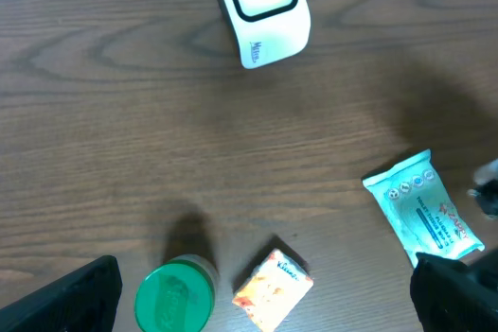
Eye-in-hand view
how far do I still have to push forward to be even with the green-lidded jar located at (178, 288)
11.5 centimeters.
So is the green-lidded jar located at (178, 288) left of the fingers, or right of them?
Left.
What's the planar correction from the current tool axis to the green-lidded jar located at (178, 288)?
Left 7.2 centimeters / down 13.5 centimeters.
